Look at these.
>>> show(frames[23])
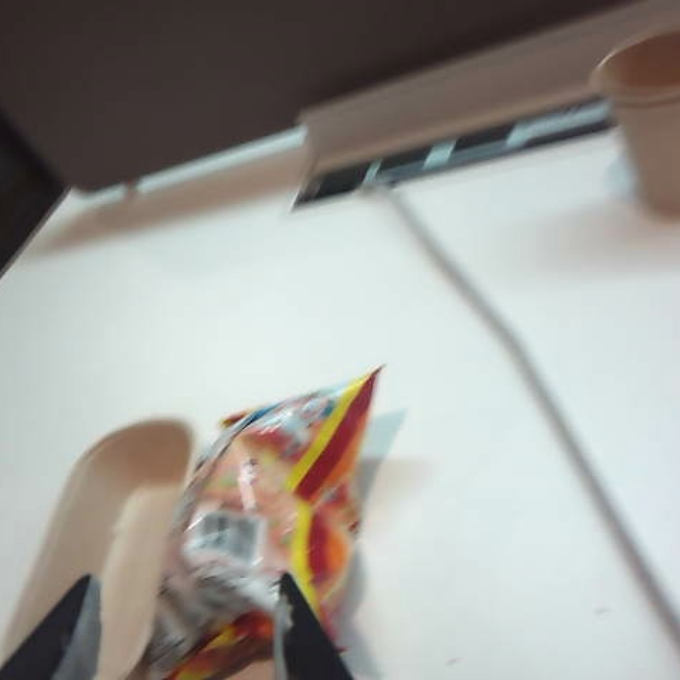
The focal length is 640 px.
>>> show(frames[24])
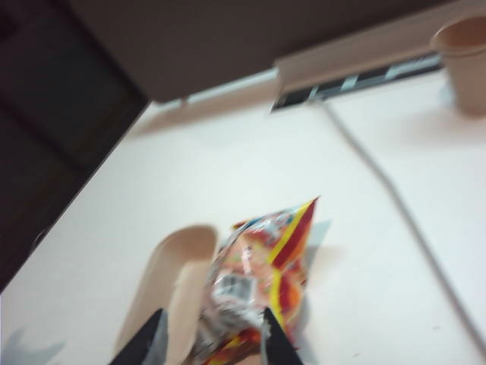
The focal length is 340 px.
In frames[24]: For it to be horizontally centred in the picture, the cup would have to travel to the left.
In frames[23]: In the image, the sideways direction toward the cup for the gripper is right.
